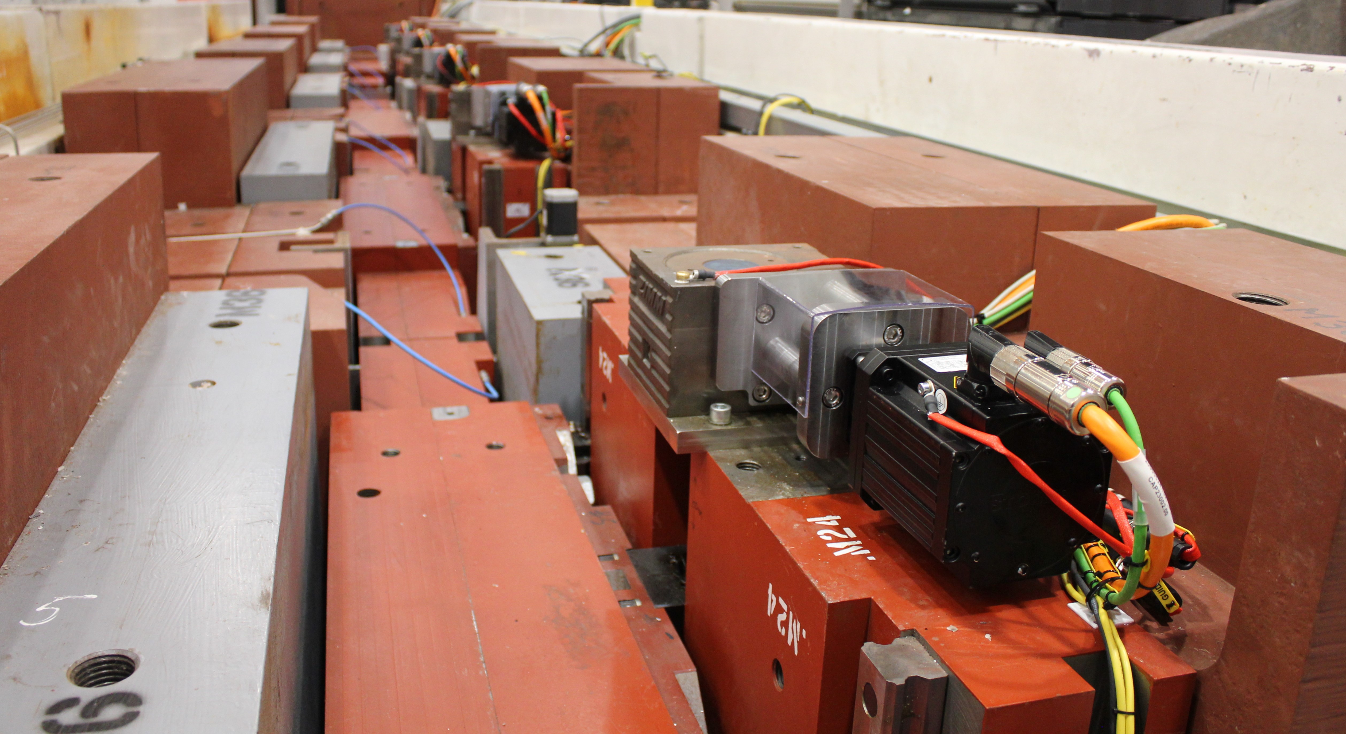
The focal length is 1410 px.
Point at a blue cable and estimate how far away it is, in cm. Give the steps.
Position in the image: (424, 360)
Edges: (345, 302), (498, 399)
Span in pixels = √((498 - 345)² + (399 - 302)²) = 181 px
Real span ≈ 27.9 cm
Depth = focal length · real span / span in pixels = 1410 · 27.9 / 181 = 217.3 cm
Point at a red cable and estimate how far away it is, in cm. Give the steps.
Position in the image: (1033, 478)
Edges: (928, 414), (1129, 554)
Span in pixels = √((1129 - 928)² + (554 - 414)²) = 245 px
Real span ≈ 16.2 cm
Depth = focal length · real span / span in pixels = 1410 · 16.2 / 245 = 93.2 cm
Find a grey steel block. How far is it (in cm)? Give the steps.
Position in the image: (547, 321)
Edges: (537, 402), (555, 248)
Span in pixels = √((555 - 537)² + (402 - 248)²) = 155 px
Real span ≈ 22.0 cm
Depth = focal length · real span / span in pixels = 1410 · 22.0 / 155 = 200.1 cm
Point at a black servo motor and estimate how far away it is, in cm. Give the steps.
Position in the image: (967, 469)
Edges: (859, 380), (1077, 544)
Span in pixels = √((1077 - 859)² + (544 - 380)²) = 273 px
Real span ≈ 18.5 cm
Depth = focal length · real span / span in pixels = 1410 · 18.5 / 273 = 95.5 cm
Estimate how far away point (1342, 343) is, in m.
0.94
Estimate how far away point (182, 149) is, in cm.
262.9
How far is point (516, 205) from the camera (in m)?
2.95
